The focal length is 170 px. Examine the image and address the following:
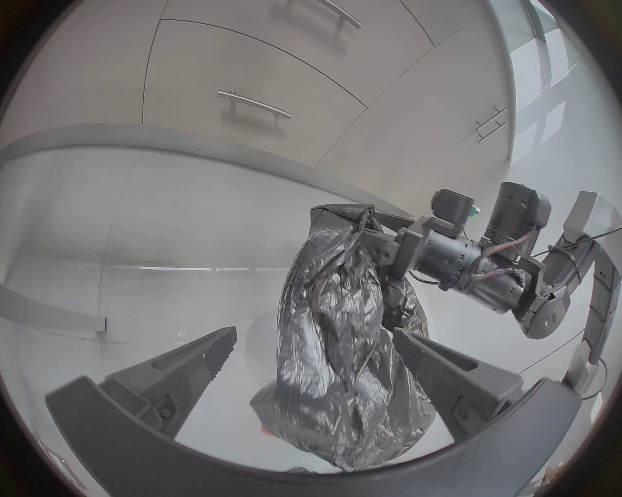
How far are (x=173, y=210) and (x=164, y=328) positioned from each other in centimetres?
23.7

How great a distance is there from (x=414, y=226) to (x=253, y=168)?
49.3 centimetres

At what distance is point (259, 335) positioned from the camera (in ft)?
0.984

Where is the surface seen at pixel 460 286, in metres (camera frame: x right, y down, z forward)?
(0.160, 0.041, 0.140)

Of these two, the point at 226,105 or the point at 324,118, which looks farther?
the point at 324,118

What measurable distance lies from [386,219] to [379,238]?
11.6 centimetres

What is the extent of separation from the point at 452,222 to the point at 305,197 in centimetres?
48.1

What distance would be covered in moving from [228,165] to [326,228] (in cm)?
44.4

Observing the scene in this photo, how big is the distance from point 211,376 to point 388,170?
655mm

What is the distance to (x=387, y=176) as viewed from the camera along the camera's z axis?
55.3cm

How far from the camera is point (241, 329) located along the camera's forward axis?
286 mm

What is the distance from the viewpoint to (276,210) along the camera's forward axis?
18.17 inches

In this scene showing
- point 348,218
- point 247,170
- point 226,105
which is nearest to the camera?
point 348,218

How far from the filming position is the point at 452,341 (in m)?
0.686

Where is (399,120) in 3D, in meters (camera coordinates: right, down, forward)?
(0.232, -0.335, 0.340)

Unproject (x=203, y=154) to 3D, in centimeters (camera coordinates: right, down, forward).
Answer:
(-29.7, -26.3, 37.8)

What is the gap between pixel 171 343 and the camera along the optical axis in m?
0.204

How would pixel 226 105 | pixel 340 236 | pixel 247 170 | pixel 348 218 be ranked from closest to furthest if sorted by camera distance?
pixel 340 236, pixel 348 218, pixel 226 105, pixel 247 170

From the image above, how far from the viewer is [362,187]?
0.596m

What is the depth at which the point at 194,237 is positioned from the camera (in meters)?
0.302

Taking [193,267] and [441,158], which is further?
[441,158]

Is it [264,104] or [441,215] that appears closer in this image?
[441,215]

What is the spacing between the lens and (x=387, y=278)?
156 millimetres
